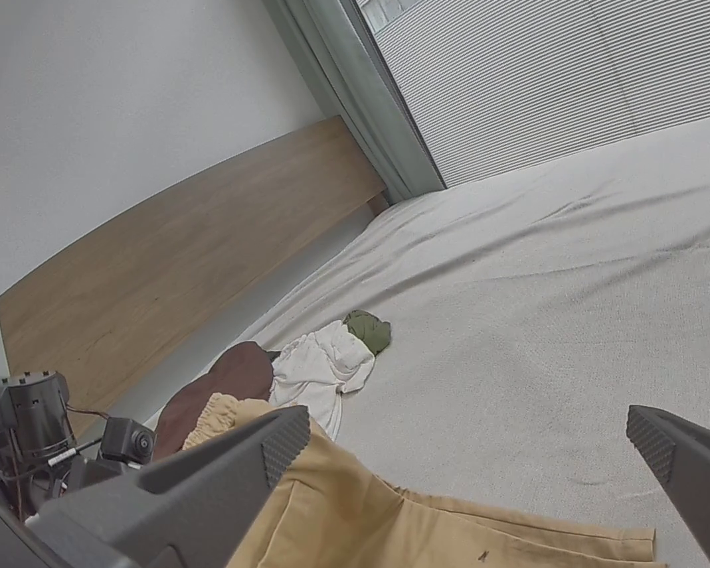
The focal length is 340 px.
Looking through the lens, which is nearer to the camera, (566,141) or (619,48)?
(619,48)

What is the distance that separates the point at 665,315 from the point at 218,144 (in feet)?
4.375

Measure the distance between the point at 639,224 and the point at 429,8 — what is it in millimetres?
1139

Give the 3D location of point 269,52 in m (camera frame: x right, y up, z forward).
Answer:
(-0.421, 0.954, 1.309)

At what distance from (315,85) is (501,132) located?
2.722 feet

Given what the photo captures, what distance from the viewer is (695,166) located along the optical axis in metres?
0.397

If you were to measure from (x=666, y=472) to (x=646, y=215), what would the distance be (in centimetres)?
53.1

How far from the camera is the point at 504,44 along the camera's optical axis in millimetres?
916

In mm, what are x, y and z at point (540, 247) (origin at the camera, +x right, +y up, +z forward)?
(311, 59, 521)

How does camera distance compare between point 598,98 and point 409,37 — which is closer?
point 598,98

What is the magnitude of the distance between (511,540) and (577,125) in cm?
118.1

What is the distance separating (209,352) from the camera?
108.0 cm

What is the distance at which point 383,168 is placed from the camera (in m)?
1.424

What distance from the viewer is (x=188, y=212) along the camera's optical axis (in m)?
1.056

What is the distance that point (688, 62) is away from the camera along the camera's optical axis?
0.549m

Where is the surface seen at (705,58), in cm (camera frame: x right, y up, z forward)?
(96.9, 65.6, 50.6)

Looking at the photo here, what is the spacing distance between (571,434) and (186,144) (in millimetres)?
1295

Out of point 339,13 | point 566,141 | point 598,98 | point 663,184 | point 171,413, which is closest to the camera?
point 663,184

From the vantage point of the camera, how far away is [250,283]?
3.715ft

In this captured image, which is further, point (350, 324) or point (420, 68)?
point (420, 68)

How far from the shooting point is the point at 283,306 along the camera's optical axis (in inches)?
41.26

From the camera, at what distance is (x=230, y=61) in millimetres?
1203

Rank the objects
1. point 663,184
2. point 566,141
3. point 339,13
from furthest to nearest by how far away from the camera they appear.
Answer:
point 339,13 > point 566,141 > point 663,184
